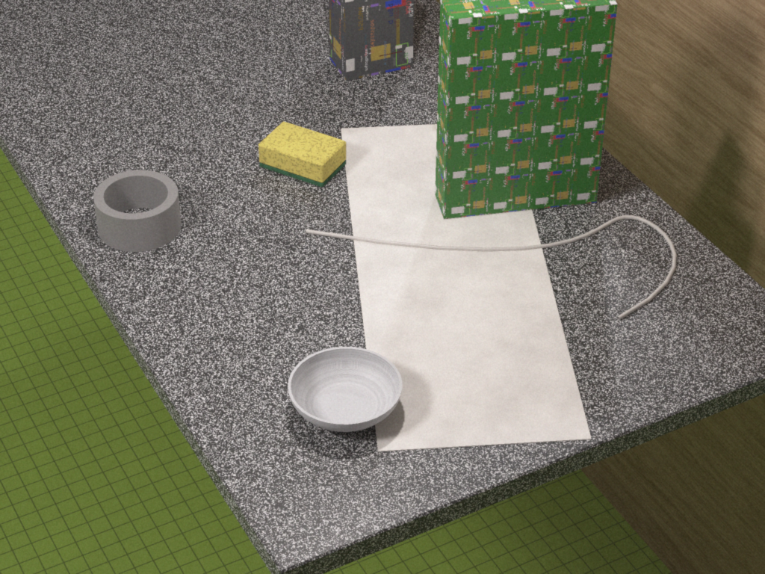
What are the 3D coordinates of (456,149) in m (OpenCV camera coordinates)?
(0.087, -0.161, 1.915)

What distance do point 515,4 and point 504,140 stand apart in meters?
0.17

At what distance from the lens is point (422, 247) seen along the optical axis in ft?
6.34

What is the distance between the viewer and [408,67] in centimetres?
224.6

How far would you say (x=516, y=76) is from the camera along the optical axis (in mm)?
1866

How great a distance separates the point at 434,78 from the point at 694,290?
1.761 feet

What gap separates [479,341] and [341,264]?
0.21 meters

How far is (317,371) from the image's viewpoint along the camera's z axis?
1741mm

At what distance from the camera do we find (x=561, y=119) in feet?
6.28

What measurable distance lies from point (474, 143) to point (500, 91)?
74 mm

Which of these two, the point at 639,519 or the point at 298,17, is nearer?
the point at 298,17

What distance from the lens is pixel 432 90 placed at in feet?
7.23

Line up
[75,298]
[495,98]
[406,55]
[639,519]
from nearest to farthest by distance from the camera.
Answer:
[495,98]
[406,55]
[639,519]
[75,298]

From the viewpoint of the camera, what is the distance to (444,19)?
1833mm

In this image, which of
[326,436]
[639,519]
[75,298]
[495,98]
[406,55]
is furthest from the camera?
[75,298]

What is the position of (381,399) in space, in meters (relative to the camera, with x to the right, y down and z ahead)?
(-0.001, 0.118, 1.721)

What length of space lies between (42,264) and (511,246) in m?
1.57

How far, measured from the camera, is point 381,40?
2.20m

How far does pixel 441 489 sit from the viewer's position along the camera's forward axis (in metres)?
1.63

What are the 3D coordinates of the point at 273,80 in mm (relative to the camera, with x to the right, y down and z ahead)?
(-149, -281, 2222)

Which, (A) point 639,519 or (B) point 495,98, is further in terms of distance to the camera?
(A) point 639,519

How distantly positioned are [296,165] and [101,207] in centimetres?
25.5

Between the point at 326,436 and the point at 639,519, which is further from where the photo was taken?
the point at 639,519
